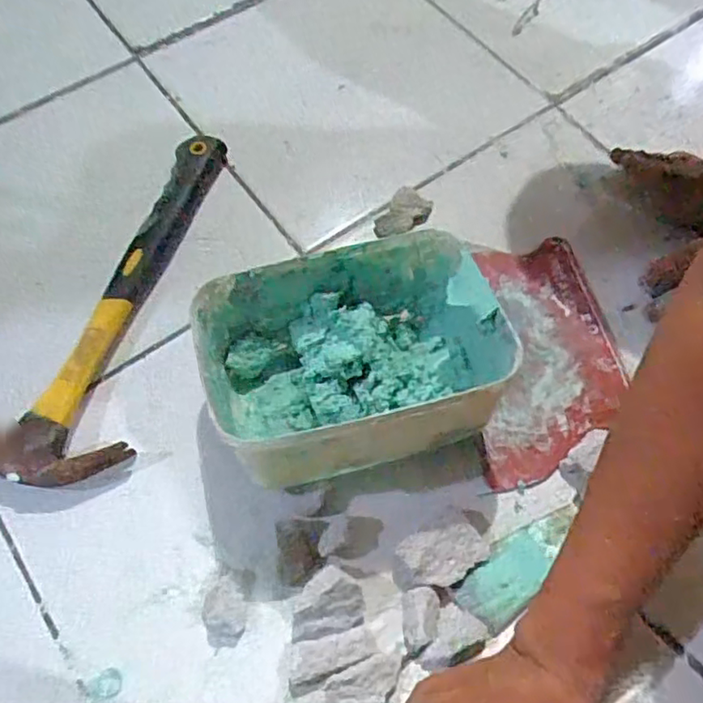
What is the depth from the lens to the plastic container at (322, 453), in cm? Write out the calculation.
Edges: (206, 402), (511, 325)
Physical size across the view ≈ 22.6 cm
Size in pixels = √((511 - 206)² + (402 - 325)²) = 315 px
Focal length ≈ 620 px
Depth = focal length · physical size / size in pixels = 620 · 22.6 / 315 = 44.5 cm
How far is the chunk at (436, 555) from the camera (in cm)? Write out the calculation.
Edges: (393, 569), (489, 545)
Physical size across the view ≈ 6.6 cm
Size in pixels = √((489 - 393)² + (569 - 545)²) = 99 px
Depth = focal length · physical size / size in pixels = 620 · 6.6 / 99 = 41.3 cm
